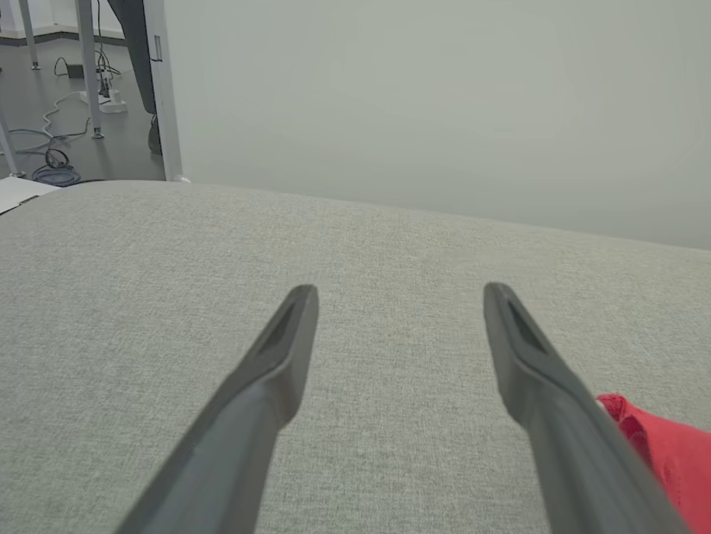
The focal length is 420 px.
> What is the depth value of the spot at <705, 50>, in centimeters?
The distance between the lens and the spot at <705, 50> is 53.0 centimeters.
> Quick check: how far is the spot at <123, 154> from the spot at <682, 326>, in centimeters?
Measured point to point, the spot at <123, 154> and the spot at <682, 326> are 155.8 centimeters apart.
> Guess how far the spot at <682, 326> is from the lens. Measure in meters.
From the lens, the spot at <682, 326> is about 0.314 meters away.
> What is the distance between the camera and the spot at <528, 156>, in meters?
The range from the camera to the spot at <528, 156> is 0.643 meters.
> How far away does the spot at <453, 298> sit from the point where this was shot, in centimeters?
The spot at <453, 298> lies at roughly 31.4 centimeters from the camera.
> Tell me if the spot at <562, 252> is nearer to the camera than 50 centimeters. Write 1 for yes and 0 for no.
1
